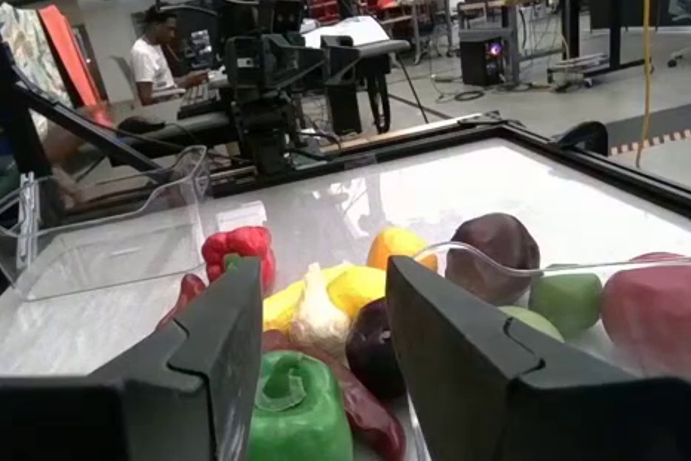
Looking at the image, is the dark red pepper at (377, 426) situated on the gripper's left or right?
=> Right!
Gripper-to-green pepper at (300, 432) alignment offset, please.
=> Jog 0.2 cm to the left and 11.5 cm down.
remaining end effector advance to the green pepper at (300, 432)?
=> Still 6.7 cm.
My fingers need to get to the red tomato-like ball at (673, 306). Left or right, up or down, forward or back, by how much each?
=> The red tomato-like ball at (673, 306) is 21.4 cm to the right, 9.7 cm down and 13.8 cm forward.
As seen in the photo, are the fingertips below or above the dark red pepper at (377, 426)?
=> The fingertips appear above the dark red pepper at (377, 426) in the photo.
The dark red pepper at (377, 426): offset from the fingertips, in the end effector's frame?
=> The TCP reaches the dark red pepper at (377, 426) after a tool-frame translation of 4.3 cm to the right, 15.4 cm down and 10.8 cm forward.
